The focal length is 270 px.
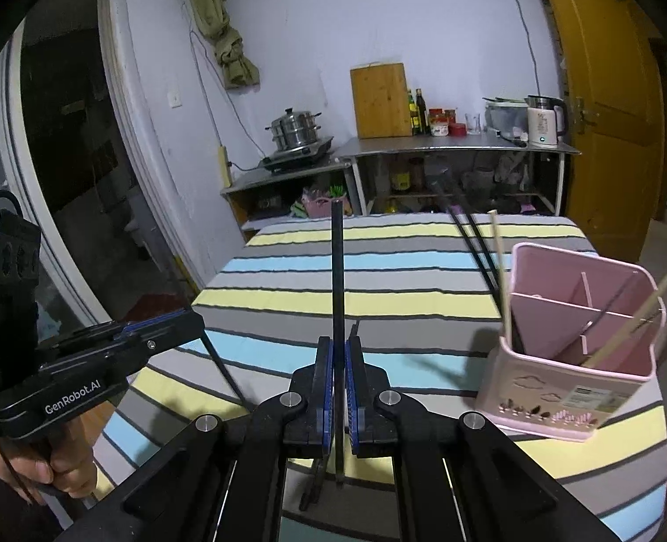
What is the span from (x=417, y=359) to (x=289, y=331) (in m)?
0.18

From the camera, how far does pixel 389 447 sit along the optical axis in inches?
2.50

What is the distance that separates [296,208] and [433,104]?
0.97 m

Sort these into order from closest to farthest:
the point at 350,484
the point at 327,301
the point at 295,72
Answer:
the point at 350,484
the point at 327,301
the point at 295,72

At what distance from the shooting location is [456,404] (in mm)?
224

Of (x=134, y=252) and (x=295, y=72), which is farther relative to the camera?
(x=134, y=252)

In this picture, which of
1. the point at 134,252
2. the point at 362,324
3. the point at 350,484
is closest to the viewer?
the point at 350,484

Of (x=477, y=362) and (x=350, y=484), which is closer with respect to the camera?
(x=350, y=484)

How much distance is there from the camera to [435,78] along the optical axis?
113.6cm

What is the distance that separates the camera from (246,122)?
1536 mm

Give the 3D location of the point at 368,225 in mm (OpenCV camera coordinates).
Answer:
(75, -97, 569)

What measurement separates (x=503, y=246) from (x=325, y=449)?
1.519ft

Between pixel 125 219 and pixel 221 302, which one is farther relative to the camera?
pixel 125 219

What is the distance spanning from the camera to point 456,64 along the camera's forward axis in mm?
1045

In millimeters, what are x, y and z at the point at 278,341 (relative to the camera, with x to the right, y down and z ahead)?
(-75, 95, 358)

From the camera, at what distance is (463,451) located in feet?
0.18

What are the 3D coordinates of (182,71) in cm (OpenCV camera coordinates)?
(-78.7, -104.4, 95.3)

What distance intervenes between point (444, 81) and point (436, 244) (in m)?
1.28

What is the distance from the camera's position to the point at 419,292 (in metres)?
0.37

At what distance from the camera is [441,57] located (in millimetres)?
1047

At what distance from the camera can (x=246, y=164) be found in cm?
154.9

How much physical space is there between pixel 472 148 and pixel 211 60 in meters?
1.51

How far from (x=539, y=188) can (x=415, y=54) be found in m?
1.02
